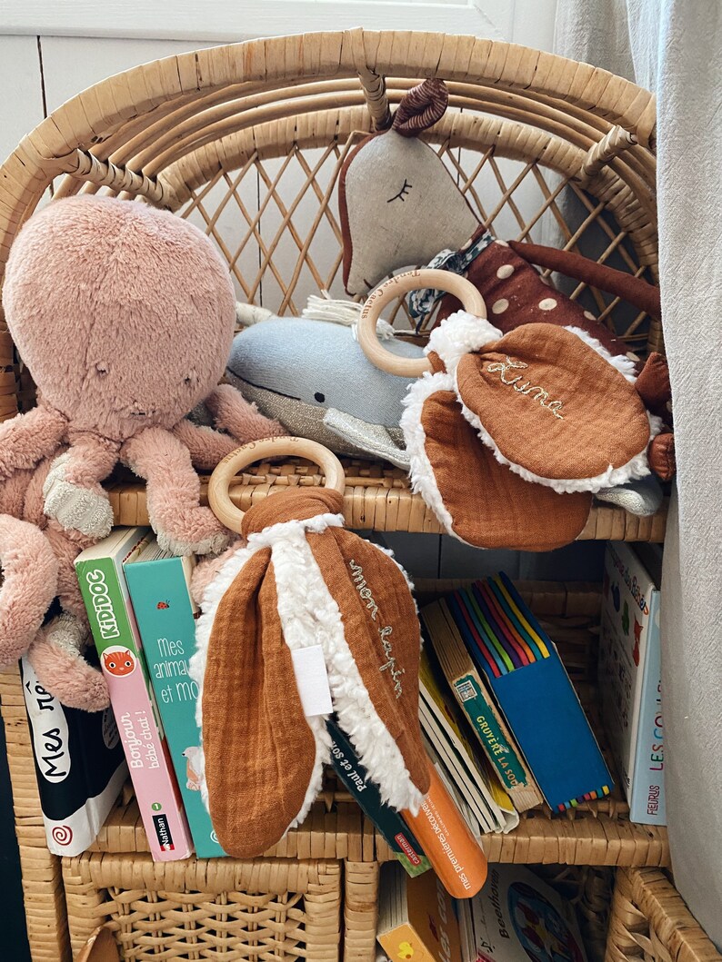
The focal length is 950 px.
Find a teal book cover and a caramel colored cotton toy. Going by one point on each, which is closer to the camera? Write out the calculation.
Teal book cover: pixel (174, 674), depth ≈ 53.3 cm
Caramel colored cotton toy: pixel (297, 642), depth ≈ 46.8 cm
Compare the depths: 46.8 < 53.3
Answer: caramel colored cotton toy
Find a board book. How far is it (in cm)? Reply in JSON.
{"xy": [133, 689], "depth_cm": 53.4}
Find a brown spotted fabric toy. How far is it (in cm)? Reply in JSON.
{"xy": [455, 241], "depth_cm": 62.7}
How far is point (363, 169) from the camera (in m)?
0.611
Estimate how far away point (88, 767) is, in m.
0.560
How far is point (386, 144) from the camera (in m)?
0.608
